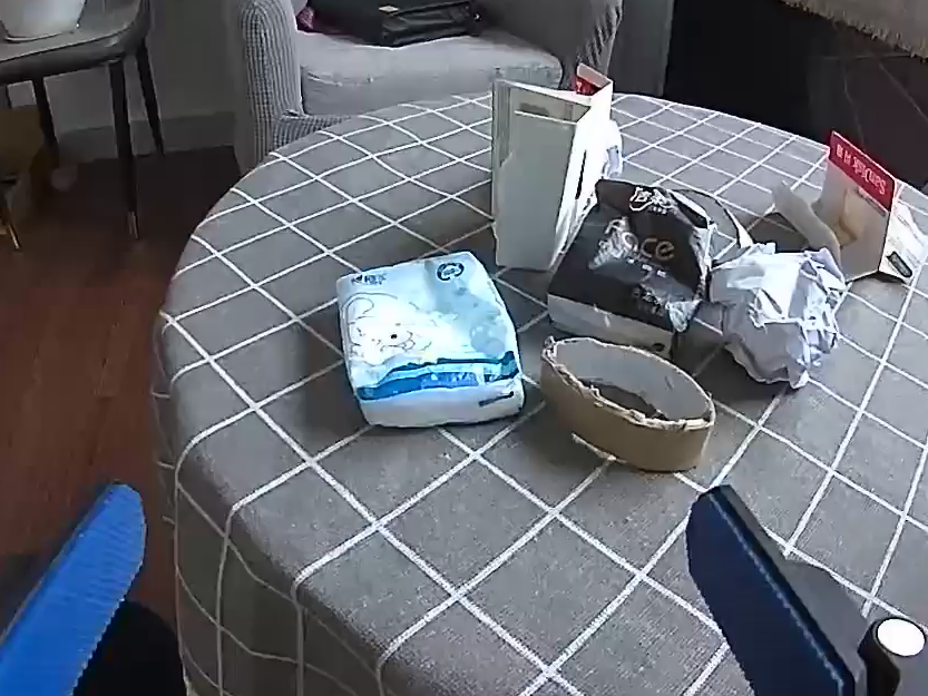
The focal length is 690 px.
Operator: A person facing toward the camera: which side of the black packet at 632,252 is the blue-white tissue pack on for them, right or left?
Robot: right
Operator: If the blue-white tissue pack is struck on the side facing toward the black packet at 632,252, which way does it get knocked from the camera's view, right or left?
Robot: left
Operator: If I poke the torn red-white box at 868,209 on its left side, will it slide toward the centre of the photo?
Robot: no
